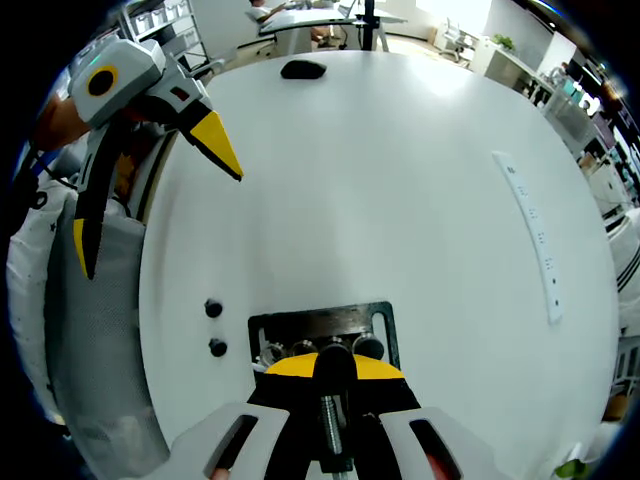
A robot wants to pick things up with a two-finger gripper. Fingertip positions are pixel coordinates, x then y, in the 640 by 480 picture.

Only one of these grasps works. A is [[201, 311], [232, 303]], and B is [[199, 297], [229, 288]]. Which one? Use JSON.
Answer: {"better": "A", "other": "slips"}

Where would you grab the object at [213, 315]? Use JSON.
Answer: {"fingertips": [[202, 310], [230, 302]]}

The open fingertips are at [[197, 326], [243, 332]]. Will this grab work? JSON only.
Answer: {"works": false, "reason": "misses"}

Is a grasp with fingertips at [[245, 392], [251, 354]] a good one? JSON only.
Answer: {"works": false, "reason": "misses"}

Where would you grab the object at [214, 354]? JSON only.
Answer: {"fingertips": [[213, 327], [224, 366]]}

